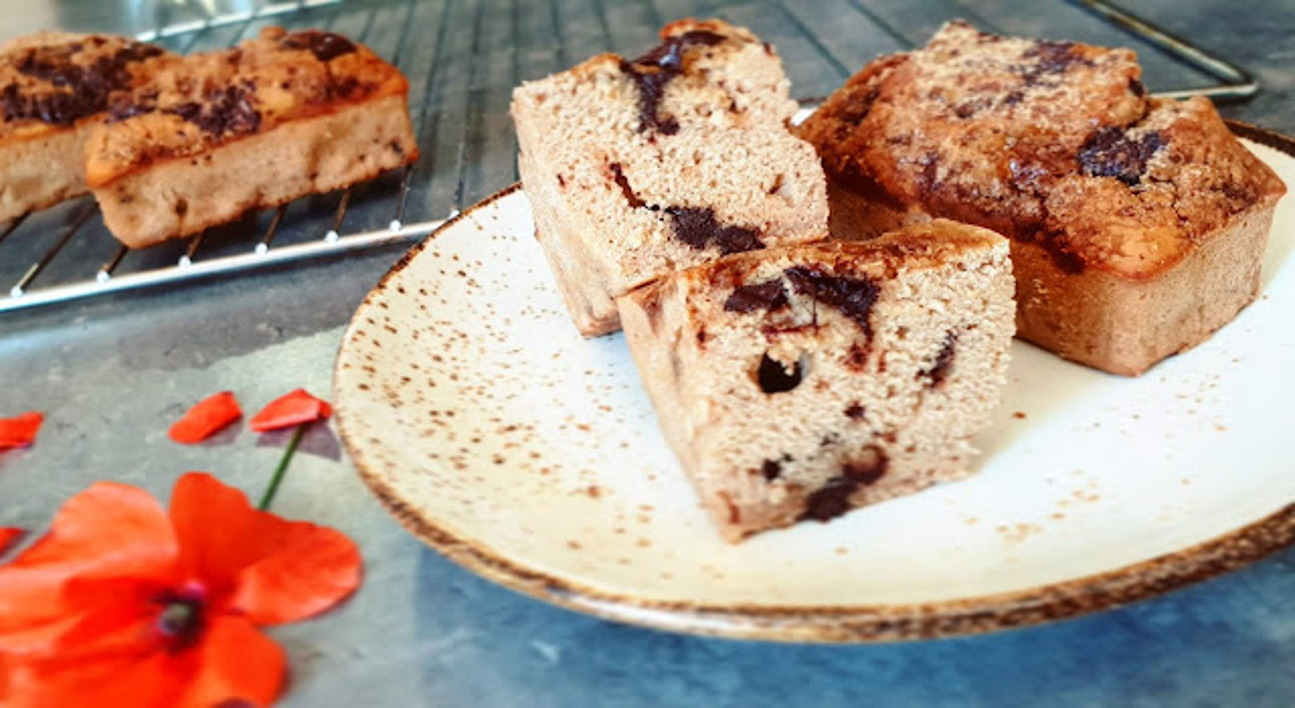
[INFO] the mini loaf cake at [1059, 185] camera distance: 0.312 meters
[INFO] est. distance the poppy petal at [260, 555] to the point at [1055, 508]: 0.140 meters
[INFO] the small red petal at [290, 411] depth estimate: 0.337 meters
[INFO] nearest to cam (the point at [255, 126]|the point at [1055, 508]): the point at [1055, 508]
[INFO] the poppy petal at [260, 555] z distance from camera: 0.288 meters
